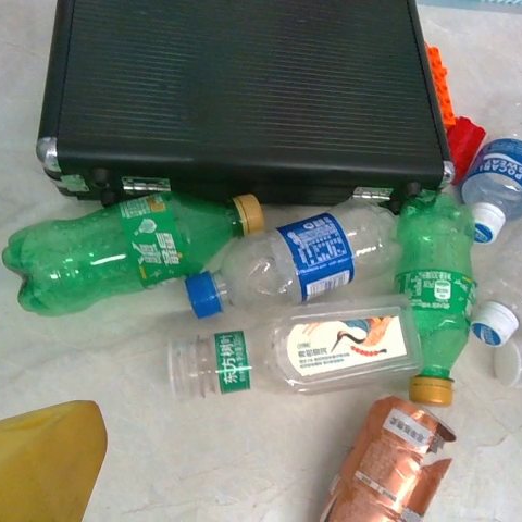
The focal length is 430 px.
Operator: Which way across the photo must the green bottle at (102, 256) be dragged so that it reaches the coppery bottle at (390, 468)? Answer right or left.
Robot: right
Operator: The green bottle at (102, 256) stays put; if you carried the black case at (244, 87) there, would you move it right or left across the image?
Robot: left
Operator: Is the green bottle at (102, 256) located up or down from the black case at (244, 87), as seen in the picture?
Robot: down
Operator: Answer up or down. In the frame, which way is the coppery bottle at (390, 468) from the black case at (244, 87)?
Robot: down
